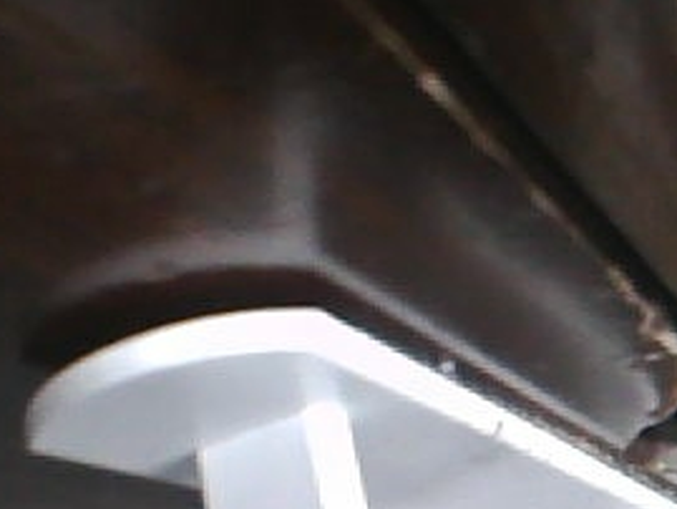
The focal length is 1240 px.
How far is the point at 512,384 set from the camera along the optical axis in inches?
5.18

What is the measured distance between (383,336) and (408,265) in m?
0.014

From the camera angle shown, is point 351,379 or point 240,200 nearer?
point 240,200

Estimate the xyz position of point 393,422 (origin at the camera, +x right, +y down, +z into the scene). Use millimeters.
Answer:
(5, 16, 119)

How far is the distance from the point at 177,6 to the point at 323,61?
10 mm

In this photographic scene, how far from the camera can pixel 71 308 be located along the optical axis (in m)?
0.094

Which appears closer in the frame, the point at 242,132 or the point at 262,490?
the point at 242,132

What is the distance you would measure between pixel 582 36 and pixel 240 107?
21mm

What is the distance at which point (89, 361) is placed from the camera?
9.9cm

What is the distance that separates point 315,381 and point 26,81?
0.045 metres

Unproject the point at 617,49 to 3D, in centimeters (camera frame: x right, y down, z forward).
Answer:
(1.8, -1.3, 7.9)

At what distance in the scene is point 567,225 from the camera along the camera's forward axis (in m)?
0.100

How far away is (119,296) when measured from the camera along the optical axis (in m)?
0.094

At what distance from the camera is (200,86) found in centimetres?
7.2

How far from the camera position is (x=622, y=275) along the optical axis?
0.367ft

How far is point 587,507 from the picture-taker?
6.64 inches

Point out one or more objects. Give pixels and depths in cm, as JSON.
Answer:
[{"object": "drawer", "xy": [28, 132], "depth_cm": 7.3}]

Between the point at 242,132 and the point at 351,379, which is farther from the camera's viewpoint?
the point at 351,379
